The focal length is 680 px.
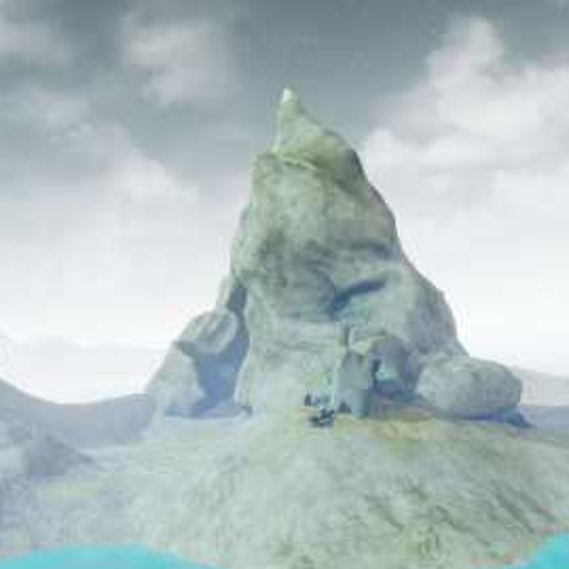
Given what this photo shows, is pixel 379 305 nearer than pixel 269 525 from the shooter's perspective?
No

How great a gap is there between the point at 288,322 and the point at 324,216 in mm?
9240

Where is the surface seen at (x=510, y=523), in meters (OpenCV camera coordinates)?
(11.32, 12.54, 37.57)

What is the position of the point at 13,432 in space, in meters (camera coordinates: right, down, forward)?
(-20.45, 11.18, 47.72)

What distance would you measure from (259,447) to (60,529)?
1349 cm

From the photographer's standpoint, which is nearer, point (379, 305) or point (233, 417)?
point (379, 305)

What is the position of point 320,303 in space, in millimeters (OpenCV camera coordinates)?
(2329, 1602, 54596)

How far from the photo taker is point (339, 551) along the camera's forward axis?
3339 centimetres

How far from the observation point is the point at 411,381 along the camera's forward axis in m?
47.0

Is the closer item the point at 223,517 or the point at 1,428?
the point at 223,517

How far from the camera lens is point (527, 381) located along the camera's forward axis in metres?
84.9

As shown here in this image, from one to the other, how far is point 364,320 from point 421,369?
6.10 meters

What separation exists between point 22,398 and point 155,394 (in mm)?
13837

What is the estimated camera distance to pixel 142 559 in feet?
123

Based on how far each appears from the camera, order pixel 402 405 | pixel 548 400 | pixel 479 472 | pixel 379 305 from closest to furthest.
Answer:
pixel 479 472
pixel 402 405
pixel 379 305
pixel 548 400

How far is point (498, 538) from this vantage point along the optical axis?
3557 cm

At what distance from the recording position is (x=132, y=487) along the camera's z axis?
141 ft

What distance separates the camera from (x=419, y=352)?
163 feet

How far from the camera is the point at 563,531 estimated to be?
39003 millimetres

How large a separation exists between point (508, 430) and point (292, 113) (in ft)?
103

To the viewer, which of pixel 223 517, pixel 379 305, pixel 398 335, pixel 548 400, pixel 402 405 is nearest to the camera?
pixel 223 517

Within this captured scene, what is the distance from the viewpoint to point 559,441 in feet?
160

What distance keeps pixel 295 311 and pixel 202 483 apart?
17.8 m
